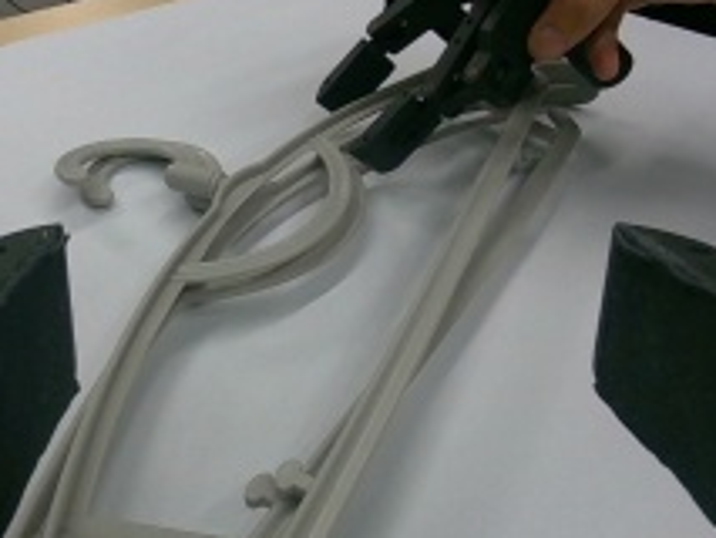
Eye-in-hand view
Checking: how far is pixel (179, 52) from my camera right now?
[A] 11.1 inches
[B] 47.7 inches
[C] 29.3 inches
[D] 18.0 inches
D
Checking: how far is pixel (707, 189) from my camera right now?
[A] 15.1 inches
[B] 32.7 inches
A
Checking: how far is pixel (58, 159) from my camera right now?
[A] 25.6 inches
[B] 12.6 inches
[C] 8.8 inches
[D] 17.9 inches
B
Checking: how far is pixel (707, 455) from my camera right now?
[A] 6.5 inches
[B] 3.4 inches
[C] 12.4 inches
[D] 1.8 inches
B
